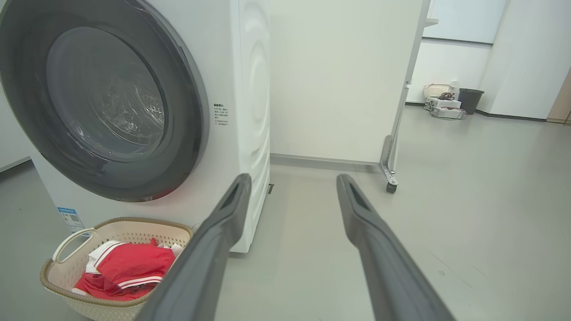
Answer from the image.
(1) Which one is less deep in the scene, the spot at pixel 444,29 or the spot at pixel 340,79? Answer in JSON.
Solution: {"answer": "spot at pixel 340,79"}
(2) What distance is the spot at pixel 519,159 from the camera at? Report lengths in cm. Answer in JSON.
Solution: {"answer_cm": 142.4}
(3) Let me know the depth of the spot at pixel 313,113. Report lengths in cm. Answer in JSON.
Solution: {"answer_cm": 106.1}
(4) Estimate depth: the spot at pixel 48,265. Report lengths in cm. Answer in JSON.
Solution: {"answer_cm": 45.4}
